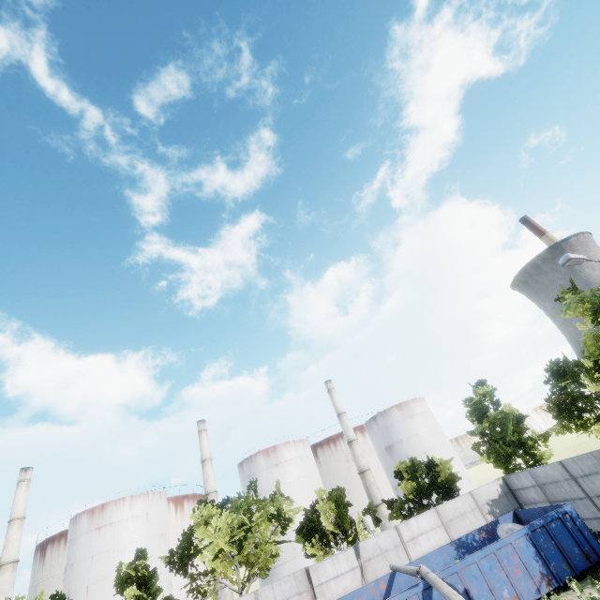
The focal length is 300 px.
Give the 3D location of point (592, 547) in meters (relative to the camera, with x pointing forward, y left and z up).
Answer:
(13.51, -13.19, -11.12)

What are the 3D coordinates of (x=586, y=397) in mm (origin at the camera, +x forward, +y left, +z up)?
(18938, -18079, -6184)

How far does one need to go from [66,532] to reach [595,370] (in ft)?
334

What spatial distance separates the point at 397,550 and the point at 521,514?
7530mm

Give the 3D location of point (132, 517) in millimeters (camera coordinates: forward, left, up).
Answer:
(42500, 23707, -30879)

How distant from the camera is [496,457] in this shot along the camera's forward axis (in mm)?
23438

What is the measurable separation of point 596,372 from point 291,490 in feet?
135

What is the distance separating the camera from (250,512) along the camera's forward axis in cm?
2166

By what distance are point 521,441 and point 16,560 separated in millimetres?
60112

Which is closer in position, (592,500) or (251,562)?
(592,500)

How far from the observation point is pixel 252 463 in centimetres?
4822

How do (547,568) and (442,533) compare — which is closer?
(547,568)

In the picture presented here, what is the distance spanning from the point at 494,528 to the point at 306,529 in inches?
439

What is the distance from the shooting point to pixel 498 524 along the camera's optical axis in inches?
684

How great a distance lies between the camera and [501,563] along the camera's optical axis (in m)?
12.9

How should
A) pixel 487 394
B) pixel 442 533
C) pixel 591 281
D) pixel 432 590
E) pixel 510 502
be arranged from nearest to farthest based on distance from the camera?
pixel 432 590, pixel 442 533, pixel 510 502, pixel 487 394, pixel 591 281

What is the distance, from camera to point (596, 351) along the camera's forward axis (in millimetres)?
15641

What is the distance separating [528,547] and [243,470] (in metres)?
44.2

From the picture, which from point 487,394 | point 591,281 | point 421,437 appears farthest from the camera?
point 591,281

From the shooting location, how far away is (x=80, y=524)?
136 feet

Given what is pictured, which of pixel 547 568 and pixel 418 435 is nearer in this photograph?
pixel 547 568

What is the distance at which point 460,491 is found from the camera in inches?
1845

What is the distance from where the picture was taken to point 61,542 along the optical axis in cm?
6869
